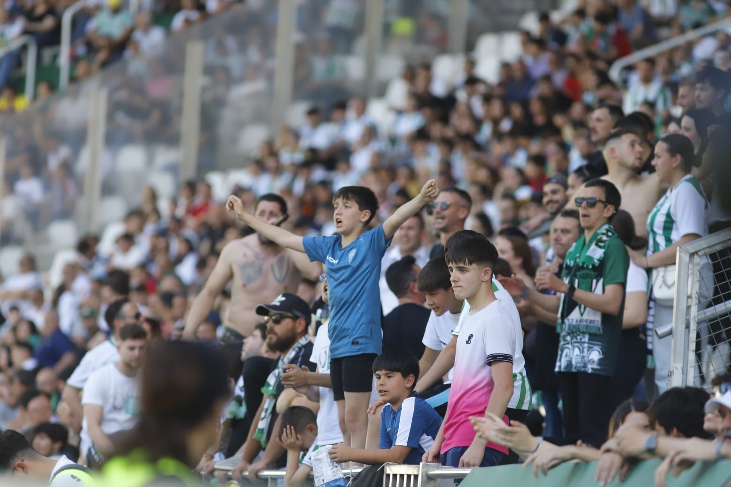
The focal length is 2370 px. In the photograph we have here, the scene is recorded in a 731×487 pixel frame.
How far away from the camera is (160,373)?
269 inches

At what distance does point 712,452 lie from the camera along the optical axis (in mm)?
8906

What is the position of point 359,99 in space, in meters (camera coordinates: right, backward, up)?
(-0.10, -38.97, 2.36)

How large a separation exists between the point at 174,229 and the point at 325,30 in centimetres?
675

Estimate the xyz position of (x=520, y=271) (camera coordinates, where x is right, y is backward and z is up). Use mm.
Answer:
(1103, -16891, -202)

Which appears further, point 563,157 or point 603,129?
point 563,157

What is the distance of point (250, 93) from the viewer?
4047 centimetres

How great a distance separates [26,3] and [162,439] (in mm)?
40730

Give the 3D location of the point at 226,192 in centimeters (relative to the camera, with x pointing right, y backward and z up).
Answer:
(-223, -3809, 82)

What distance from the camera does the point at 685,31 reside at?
34.3 meters

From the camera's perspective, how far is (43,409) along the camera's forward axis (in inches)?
913

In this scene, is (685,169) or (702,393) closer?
(702,393)

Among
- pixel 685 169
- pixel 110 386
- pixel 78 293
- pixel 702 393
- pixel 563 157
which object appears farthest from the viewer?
pixel 78 293

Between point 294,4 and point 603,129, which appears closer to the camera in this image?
point 603,129

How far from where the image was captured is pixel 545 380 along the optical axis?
16.1 m

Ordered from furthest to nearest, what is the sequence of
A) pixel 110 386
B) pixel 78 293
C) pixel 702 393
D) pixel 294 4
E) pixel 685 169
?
pixel 294 4, pixel 78 293, pixel 110 386, pixel 685 169, pixel 702 393

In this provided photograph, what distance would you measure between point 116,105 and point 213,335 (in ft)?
59.5

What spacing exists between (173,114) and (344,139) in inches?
170

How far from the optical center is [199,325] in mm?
19828

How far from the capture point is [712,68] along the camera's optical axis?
59.5 feet

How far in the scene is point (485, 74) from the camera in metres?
38.7

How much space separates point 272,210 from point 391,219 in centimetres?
509

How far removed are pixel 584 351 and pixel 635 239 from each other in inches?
107
